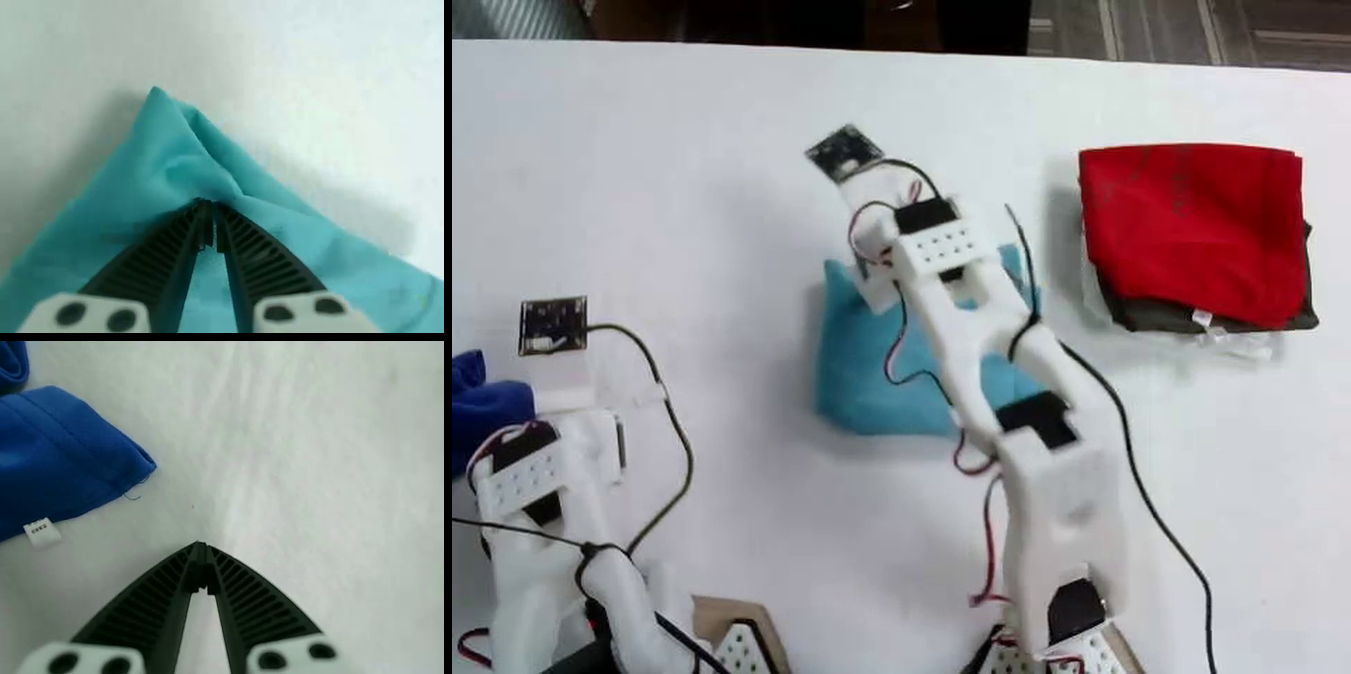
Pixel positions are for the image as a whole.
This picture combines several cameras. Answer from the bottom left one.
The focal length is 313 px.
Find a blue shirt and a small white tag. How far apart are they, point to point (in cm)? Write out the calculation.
Blue shirt: pixel (56, 459), depth ≈ 10.7 cm
Small white tag: pixel (42, 532), depth ≈ 14.0 cm
Gap across the image ≈ 3.6 cm
Depth gap = 14.0 - 10.7 = 3.3 cm
Straight-line distance = √(gap across the image² + depth gap²) = √(3.6² + 3.3²) = 4.9 cm
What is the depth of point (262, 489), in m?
0.130
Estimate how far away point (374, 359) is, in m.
0.120
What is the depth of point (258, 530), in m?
0.132
